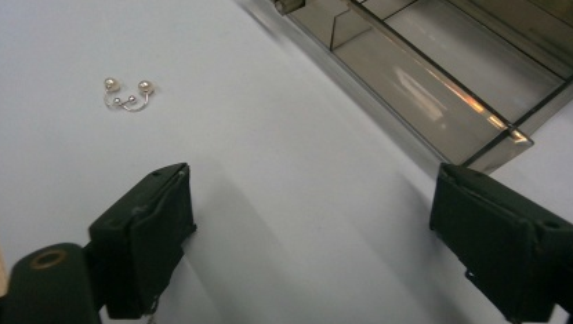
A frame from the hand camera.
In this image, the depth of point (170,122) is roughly 4.8 inches.
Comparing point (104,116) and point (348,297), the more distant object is point (104,116).
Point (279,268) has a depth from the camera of 3.9 inches.
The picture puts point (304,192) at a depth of 4.3 inches.
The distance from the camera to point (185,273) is 3.8 inches.
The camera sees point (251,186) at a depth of 4.3 inches.
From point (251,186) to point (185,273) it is 1.4 inches.
